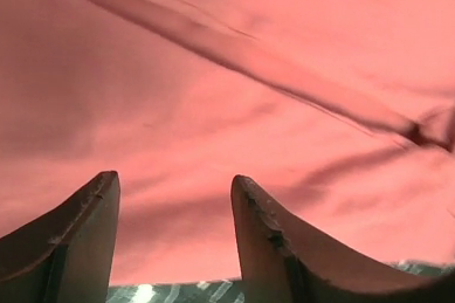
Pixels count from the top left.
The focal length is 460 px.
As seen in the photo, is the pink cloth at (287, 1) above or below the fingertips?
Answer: above
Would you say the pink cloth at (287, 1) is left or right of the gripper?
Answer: right
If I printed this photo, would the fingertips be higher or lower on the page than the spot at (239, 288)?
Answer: higher
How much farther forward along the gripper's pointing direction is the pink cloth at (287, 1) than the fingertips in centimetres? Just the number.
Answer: 6.9
